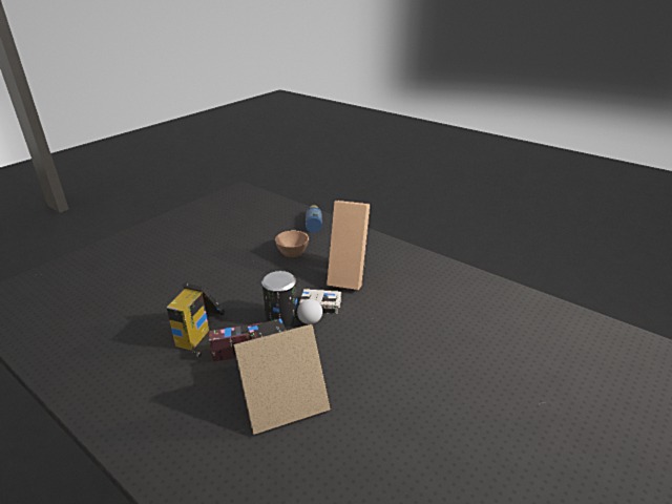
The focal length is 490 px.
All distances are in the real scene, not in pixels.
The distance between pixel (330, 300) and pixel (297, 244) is 30.4 cm.
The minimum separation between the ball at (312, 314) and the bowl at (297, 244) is 23.4 cm.
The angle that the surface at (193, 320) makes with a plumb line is 0 deg.
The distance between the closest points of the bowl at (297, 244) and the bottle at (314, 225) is 7.1 cm.
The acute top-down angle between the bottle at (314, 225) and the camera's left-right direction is 88 deg.
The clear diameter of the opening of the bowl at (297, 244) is 8.8 cm.
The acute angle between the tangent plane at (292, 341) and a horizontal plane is 58 deg.
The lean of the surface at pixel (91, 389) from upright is 90 deg.
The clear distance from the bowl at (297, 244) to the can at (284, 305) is 20.8 cm.
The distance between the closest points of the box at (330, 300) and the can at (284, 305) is 1.1 cm.
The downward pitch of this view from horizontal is 32 deg.
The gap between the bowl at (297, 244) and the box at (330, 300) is 17.1 cm.
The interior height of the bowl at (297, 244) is 3.7 cm.
